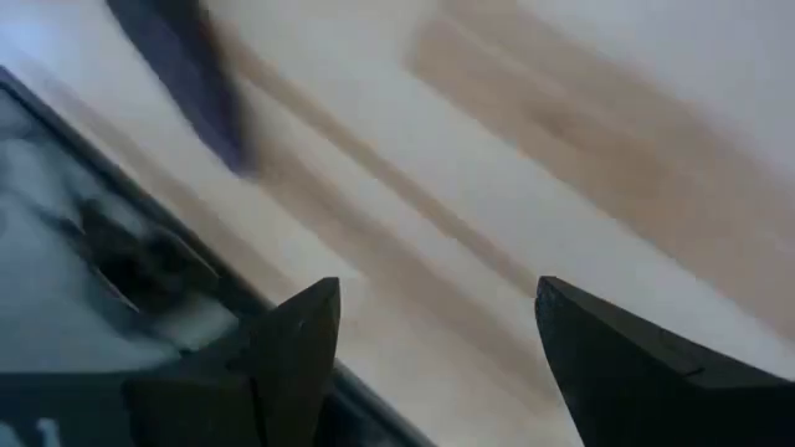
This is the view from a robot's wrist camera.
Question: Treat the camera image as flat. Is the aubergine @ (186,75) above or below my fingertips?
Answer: above

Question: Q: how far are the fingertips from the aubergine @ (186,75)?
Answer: 15.8 cm

